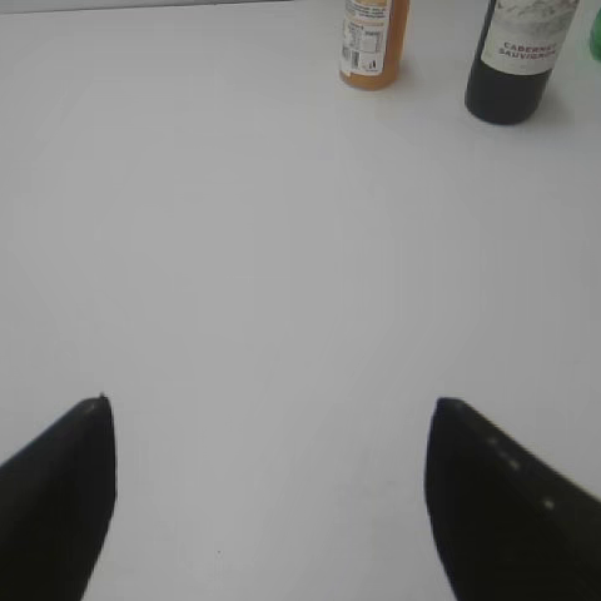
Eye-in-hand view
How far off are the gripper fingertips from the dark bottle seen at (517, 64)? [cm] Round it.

40

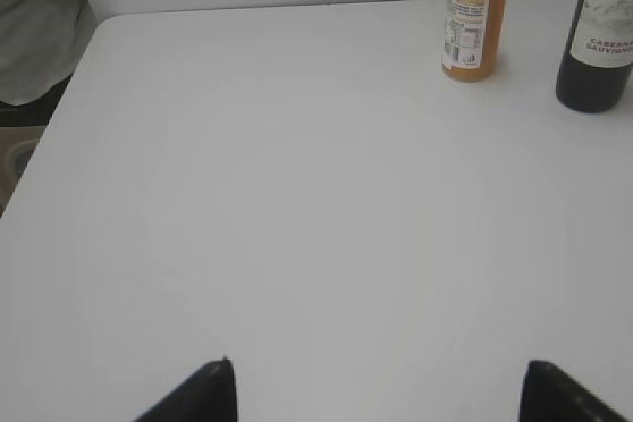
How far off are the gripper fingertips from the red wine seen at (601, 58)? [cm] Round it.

40

